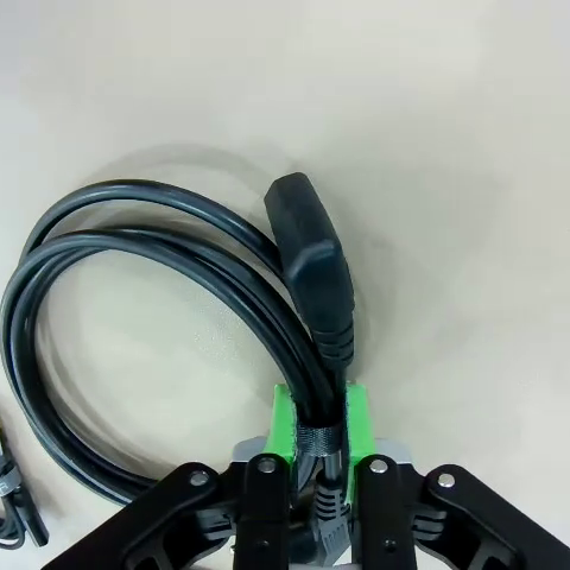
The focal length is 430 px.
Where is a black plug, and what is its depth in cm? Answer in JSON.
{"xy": [310, 254], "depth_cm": 10.4}
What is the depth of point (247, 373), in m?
0.160
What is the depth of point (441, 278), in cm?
14.2
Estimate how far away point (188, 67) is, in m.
0.127
